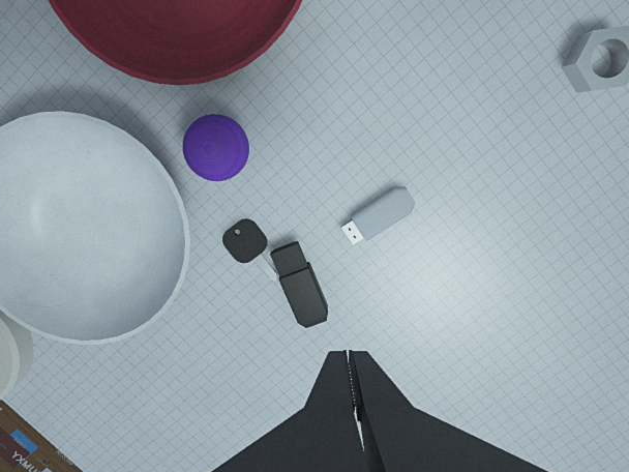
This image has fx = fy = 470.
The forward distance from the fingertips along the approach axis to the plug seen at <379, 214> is 16.7 centimeters.
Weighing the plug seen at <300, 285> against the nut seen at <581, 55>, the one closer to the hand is the plug.
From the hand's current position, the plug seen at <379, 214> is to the right.
